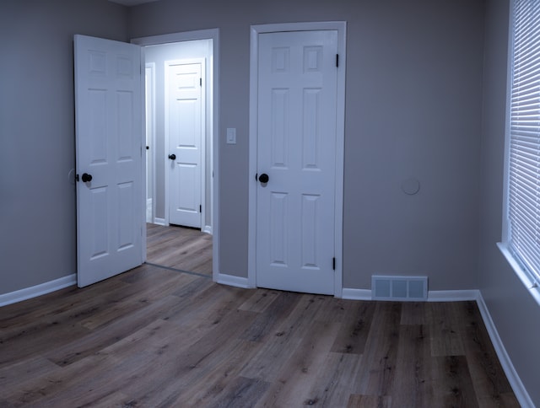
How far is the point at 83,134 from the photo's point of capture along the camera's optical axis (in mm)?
4031

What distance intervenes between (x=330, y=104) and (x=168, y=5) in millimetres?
1673

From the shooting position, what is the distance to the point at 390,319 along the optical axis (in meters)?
3.53

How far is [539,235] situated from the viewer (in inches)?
90.6

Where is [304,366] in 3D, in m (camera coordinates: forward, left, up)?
(2.86, -0.19, -0.90)

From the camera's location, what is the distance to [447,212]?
3.77m

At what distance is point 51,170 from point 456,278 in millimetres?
3173

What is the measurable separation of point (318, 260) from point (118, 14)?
2.73 metres

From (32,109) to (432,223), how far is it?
3054 mm

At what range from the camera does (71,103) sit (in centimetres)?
407

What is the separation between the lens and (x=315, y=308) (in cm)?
374

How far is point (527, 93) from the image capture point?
99.0 inches

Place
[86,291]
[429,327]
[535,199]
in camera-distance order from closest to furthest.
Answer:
[535,199], [429,327], [86,291]

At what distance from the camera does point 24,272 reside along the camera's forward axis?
3.82m

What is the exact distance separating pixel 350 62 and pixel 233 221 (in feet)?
5.02

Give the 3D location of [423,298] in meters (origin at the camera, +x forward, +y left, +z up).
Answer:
(3.85, -1.15, -0.71)

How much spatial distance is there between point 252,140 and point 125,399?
219cm

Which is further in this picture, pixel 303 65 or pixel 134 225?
pixel 134 225

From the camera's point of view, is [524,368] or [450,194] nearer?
[524,368]

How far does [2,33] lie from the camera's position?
11.6 feet

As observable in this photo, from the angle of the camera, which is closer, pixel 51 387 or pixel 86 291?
pixel 51 387

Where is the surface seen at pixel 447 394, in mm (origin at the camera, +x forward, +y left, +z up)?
(2537, -873, -935)

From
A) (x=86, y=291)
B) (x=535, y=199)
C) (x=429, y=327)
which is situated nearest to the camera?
(x=535, y=199)
